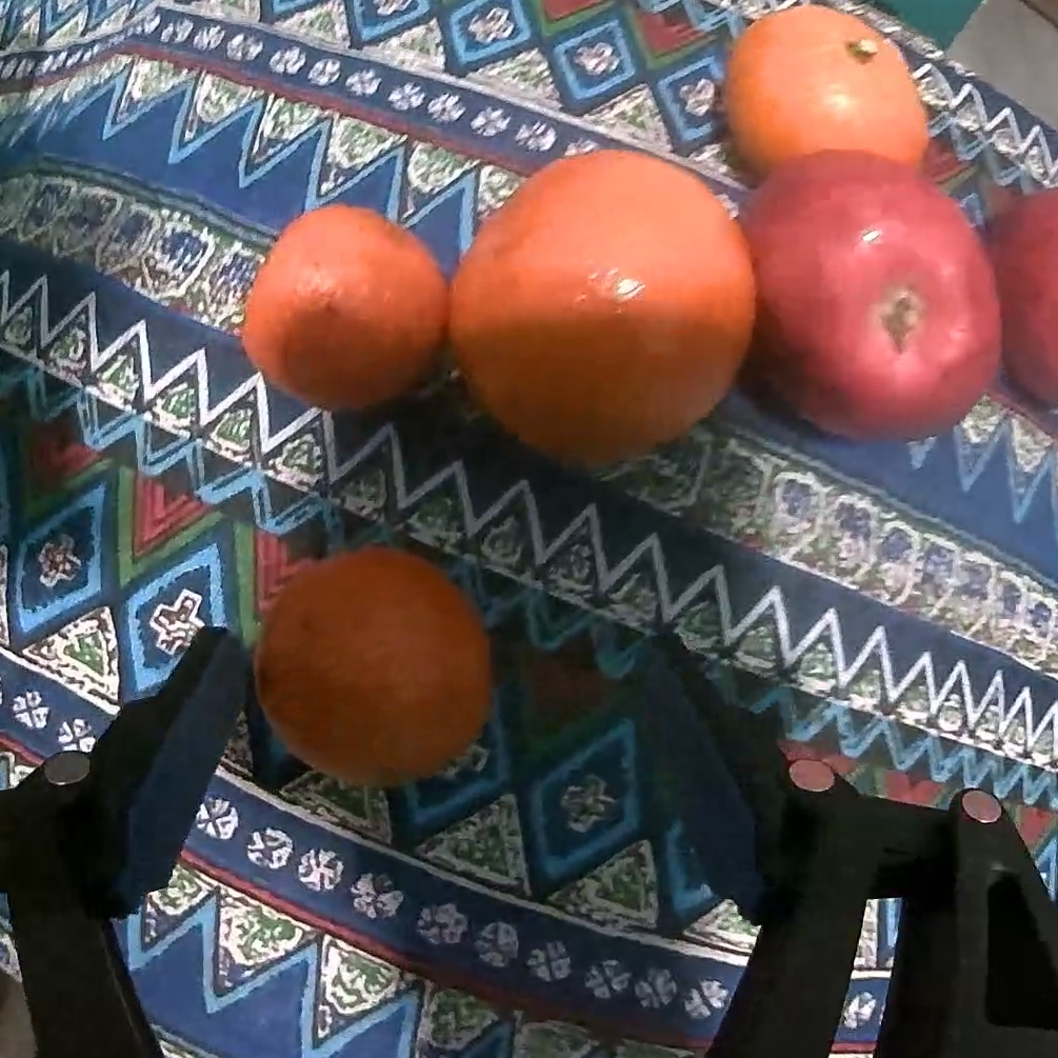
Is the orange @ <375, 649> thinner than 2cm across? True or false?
false
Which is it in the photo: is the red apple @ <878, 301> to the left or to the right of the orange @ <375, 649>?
right
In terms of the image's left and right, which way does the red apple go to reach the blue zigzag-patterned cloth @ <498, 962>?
left
